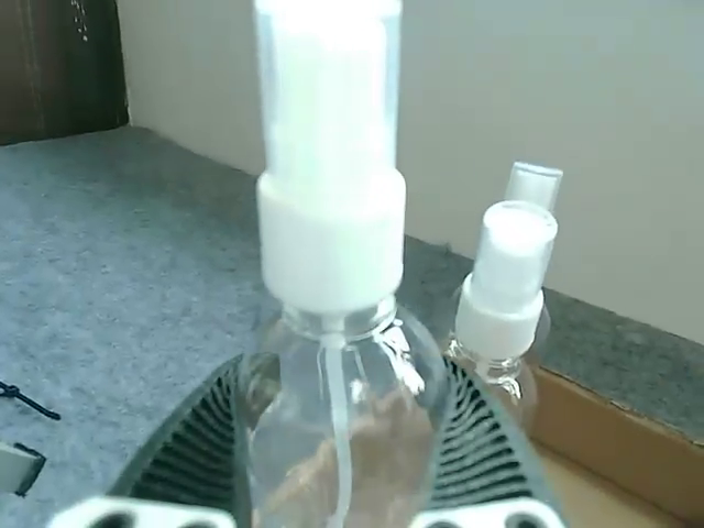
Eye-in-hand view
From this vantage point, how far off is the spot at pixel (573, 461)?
9.5 in
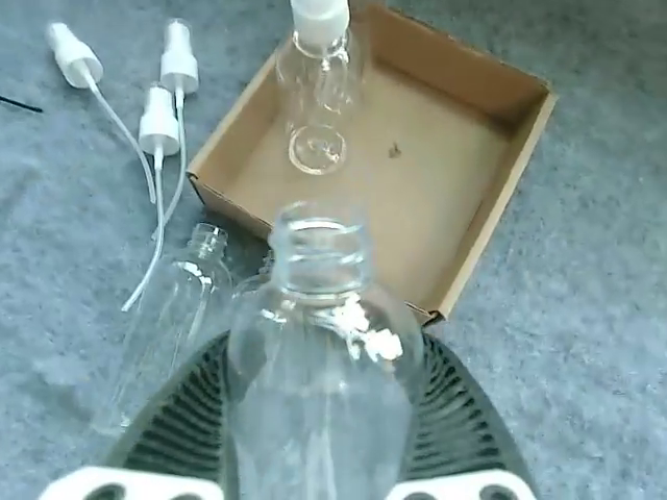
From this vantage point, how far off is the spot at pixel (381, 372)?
4.0 in
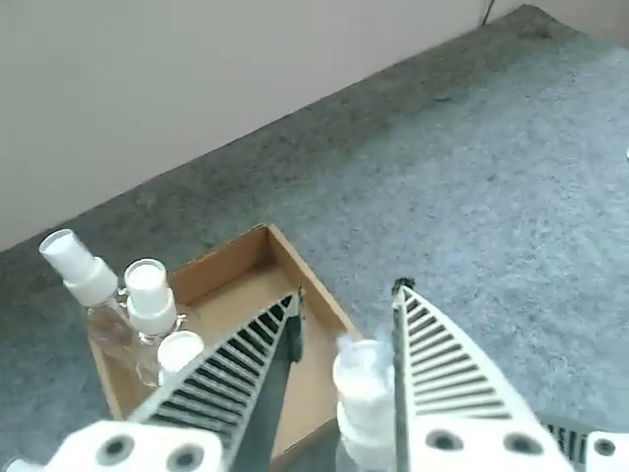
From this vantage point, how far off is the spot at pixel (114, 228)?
16.8 in
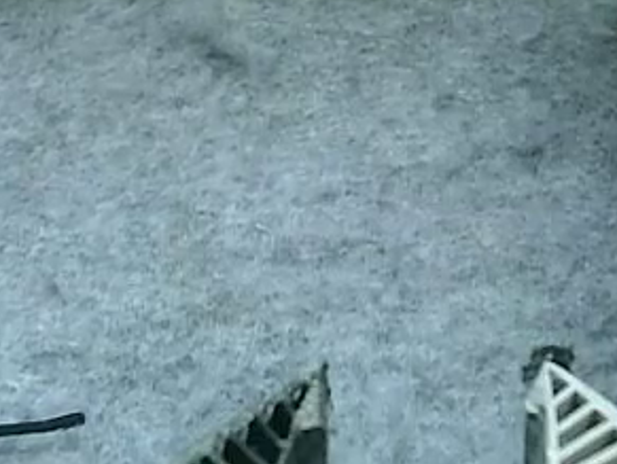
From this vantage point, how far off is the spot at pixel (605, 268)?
8.5 in
